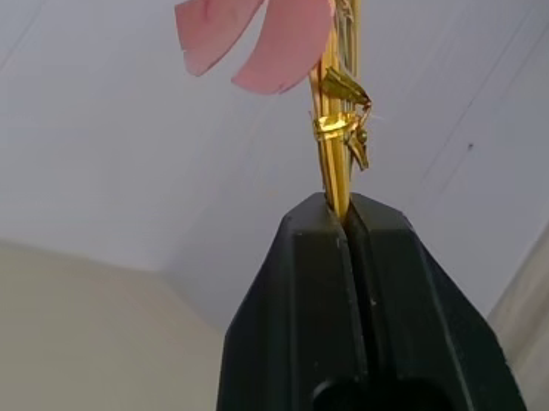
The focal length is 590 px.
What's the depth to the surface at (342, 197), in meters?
0.088 m.

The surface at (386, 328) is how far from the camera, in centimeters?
6.5 cm.

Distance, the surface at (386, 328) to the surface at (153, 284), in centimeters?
80.1 cm.

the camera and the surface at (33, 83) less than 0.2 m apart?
No.

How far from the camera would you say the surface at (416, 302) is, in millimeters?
67 mm.

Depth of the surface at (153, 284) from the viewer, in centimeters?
83.8 cm.

